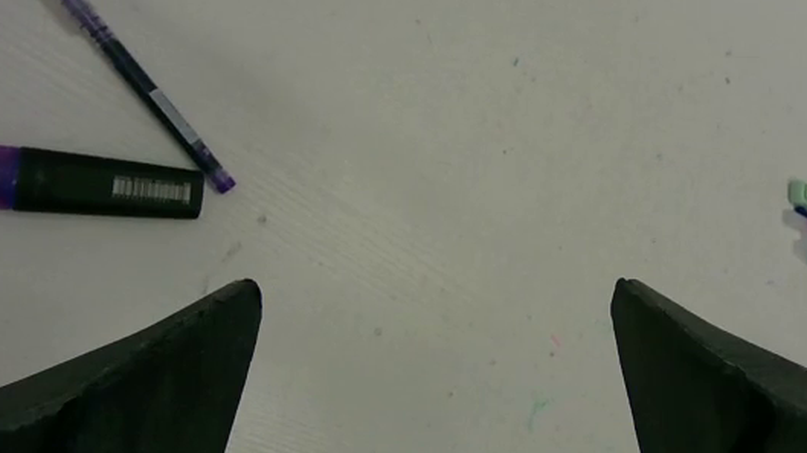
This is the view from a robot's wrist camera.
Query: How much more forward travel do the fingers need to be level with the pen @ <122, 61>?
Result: about 151 millimetres
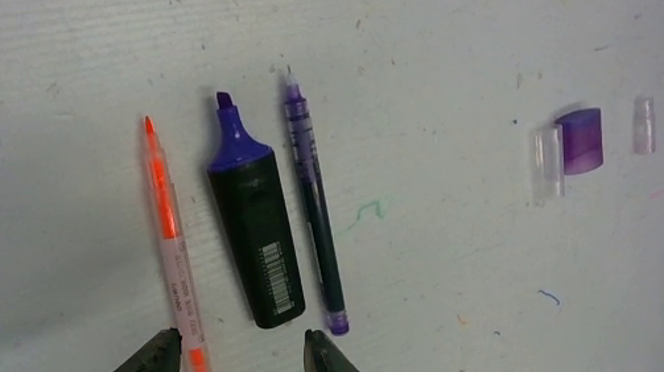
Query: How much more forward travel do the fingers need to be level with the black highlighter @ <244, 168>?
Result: about 72 millimetres
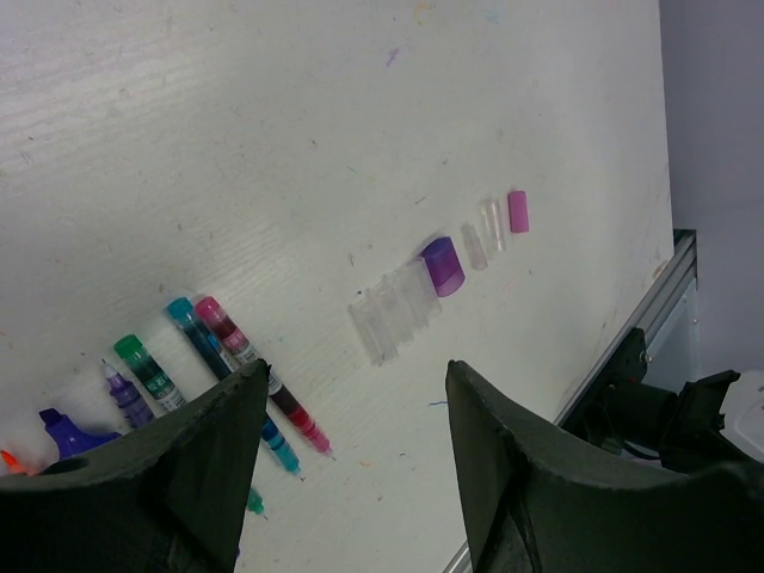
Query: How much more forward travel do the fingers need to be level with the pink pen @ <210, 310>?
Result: about 50 millimetres
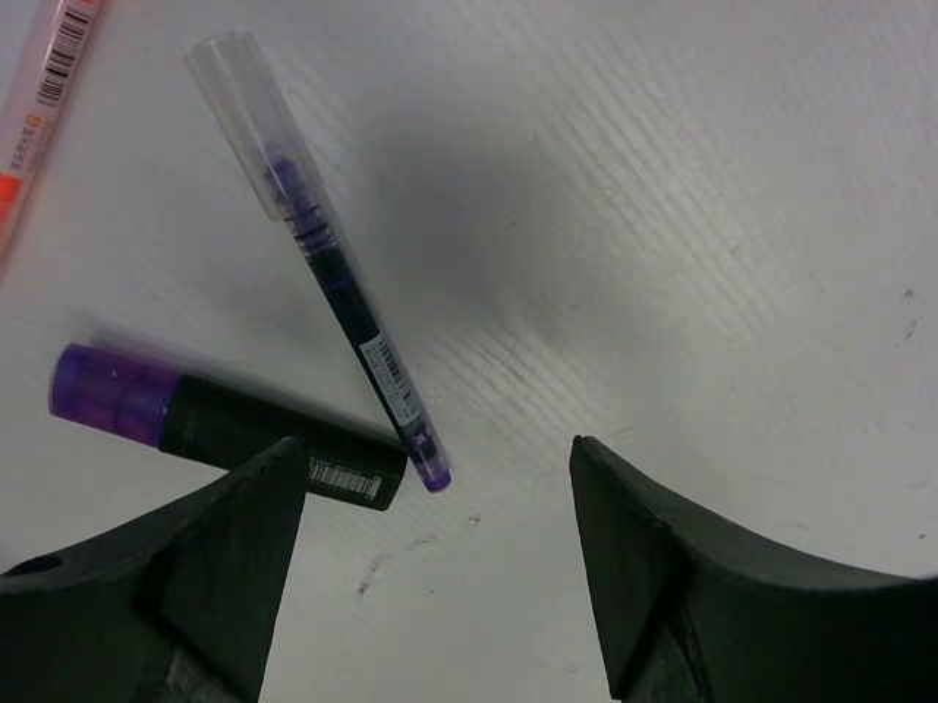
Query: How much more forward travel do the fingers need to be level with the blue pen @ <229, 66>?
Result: about 71 millimetres
